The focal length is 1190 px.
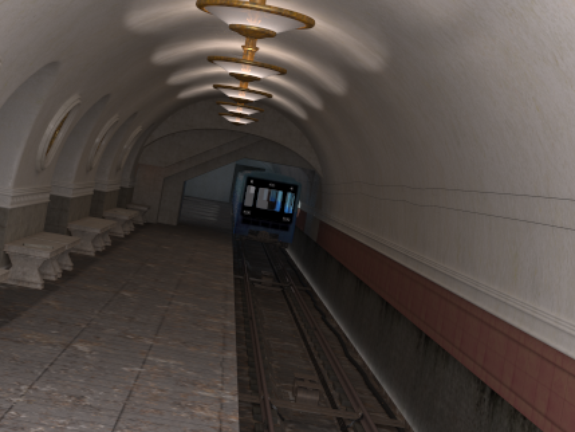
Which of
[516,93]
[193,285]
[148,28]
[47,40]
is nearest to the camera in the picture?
[516,93]

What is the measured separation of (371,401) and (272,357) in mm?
3689

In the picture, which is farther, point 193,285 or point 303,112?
point 303,112

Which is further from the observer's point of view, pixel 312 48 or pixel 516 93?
pixel 312 48

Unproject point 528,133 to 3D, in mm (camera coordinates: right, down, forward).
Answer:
(2036, -698, 10085)

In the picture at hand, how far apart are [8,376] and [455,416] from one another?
5.76m

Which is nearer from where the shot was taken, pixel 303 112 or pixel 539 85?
pixel 539 85

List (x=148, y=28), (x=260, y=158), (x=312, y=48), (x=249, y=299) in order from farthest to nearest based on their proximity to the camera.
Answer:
(x=260, y=158) > (x=249, y=299) > (x=312, y=48) > (x=148, y=28)

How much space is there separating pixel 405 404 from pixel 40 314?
579cm

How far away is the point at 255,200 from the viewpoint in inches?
1697

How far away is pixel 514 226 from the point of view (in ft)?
37.5

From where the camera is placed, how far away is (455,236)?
1442cm

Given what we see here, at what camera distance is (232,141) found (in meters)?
35.5

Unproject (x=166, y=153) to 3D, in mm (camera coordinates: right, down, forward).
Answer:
(-3535, -1827, 34678)

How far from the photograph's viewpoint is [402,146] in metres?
17.3

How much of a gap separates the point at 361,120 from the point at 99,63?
5556 millimetres

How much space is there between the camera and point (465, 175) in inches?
525

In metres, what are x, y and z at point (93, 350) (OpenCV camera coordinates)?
(-1.88, 1.30, 11.51)

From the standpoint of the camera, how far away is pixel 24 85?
14692 millimetres

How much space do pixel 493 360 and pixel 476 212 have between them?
1.99 m

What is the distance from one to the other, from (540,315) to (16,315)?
570 centimetres

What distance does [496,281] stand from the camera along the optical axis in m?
12.1

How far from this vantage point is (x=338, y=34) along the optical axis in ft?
48.1
